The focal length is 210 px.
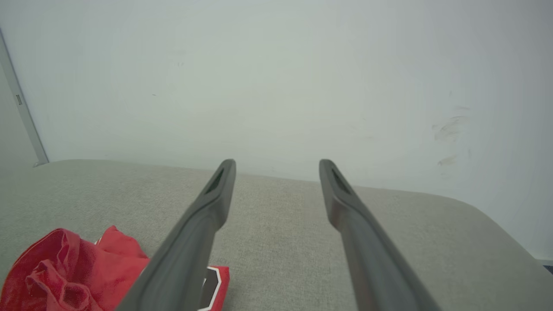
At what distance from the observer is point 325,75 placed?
0.541m

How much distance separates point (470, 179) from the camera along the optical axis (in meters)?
0.555

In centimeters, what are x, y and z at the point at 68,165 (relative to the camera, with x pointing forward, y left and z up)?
(54.5, 55.1, -3.3)

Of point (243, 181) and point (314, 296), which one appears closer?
point (314, 296)

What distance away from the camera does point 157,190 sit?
41.8 centimetres

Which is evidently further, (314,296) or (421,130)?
(421,130)

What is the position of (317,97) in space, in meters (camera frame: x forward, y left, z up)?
(0.564, -0.112, 0.147)

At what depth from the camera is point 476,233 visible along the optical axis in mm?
331

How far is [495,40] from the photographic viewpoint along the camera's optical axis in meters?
0.439

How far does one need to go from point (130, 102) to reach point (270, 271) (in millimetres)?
703

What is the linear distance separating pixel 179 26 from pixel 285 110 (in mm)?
368

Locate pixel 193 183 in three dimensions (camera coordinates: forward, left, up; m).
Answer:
(0.451, 0.175, -0.065)

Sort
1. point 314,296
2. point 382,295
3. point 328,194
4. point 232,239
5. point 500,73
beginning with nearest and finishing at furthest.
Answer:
1. point 382,295
2. point 328,194
3. point 314,296
4. point 232,239
5. point 500,73

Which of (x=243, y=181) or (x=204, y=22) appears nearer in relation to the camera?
(x=243, y=181)

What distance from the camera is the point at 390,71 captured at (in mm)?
509

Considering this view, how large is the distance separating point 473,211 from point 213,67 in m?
0.688

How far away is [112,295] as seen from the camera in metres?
0.199

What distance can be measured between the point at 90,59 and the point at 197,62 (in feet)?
1.254

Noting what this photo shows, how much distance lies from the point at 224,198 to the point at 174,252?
0.028m

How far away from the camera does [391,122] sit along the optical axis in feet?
1.804

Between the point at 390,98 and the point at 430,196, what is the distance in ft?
0.817

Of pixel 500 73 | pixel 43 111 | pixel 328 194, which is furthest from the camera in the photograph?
pixel 43 111

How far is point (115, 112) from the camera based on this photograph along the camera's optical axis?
706 millimetres
